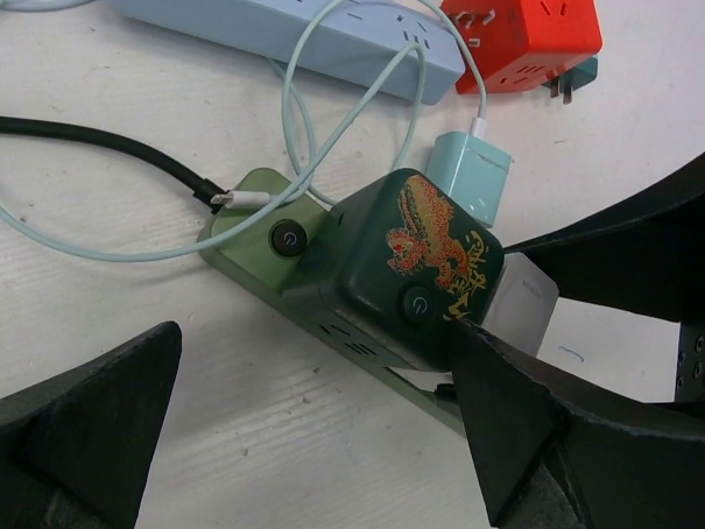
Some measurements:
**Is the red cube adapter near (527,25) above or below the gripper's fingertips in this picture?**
In the picture, the red cube adapter near (527,25) is above the gripper's fingertips.

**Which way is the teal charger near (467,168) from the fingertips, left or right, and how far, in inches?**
Close to 3.0 inches to the right.

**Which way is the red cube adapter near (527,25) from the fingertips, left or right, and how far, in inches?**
Close to 4.1 inches to the right.

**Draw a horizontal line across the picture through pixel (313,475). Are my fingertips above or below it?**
In the picture, the fingertips are above pixel (313,475).

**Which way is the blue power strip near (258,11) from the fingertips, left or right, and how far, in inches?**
Close to 1.0 inches to the left.

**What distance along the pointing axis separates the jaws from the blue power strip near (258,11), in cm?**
Approx. 12.5 centimetres.

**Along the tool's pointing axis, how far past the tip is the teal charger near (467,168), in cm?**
Roughly 11.3 centimetres.

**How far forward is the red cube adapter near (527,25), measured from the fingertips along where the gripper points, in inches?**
The red cube adapter near (527,25) is 6.2 inches ahead.

